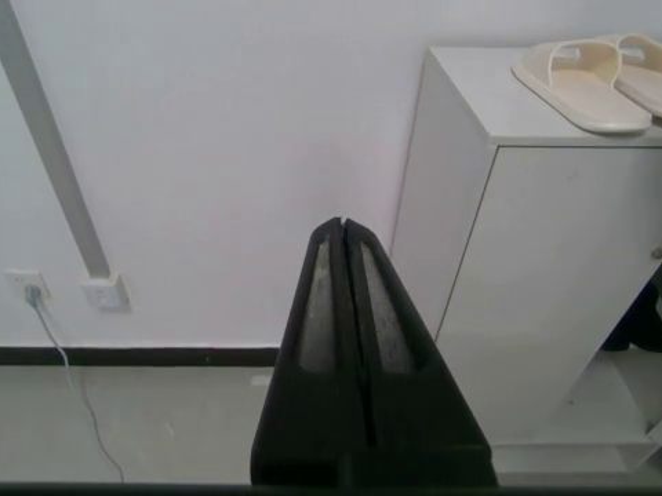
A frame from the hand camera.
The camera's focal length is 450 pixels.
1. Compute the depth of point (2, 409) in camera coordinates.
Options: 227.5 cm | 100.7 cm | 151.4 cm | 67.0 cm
100.7 cm
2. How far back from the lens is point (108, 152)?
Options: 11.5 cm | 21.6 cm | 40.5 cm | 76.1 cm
76.1 cm
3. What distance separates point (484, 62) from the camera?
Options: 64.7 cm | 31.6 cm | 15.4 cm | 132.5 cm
64.7 cm
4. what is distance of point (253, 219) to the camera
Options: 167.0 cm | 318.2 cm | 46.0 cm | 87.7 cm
87.7 cm
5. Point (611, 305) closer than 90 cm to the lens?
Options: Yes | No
Yes
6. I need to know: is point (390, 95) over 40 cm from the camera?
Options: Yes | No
Yes
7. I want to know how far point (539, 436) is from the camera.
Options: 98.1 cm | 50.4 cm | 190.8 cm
98.1 cm
